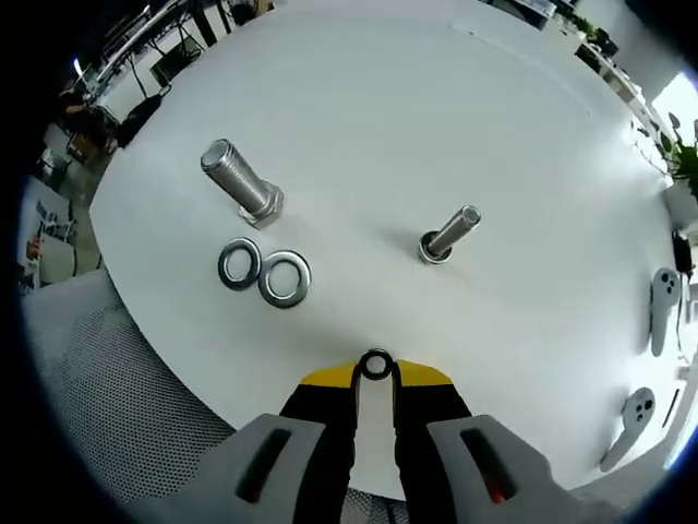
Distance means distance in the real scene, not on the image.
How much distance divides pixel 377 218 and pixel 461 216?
7.0 cm

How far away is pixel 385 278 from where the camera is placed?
0.138 meters

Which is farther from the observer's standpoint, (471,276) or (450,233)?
(471,276)

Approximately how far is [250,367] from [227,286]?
5.6 cm

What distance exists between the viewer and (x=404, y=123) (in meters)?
0.161

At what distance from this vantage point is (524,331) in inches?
5.17

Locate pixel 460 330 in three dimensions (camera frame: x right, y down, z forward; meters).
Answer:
(0.058, 0.043, 0.132)

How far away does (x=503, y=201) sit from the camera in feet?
0.490

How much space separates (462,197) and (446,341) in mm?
98

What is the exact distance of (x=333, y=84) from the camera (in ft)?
0.566

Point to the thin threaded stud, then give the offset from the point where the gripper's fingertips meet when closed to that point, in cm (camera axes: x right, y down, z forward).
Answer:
(448, 234), offset (2.6, -6.8, -2.6)

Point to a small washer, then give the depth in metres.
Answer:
(375, 365), 0.127 metres

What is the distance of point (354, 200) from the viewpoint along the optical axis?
14.8 cm

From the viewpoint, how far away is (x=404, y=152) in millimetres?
155

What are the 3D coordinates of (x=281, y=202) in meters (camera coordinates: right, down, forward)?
(-0.059, -0.040, 0.145)

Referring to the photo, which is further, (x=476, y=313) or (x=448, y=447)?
(x=476, y=313)

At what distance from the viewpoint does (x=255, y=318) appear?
133mm

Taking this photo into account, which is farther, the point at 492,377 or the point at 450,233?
the point at 492,377

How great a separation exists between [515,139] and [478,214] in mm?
158
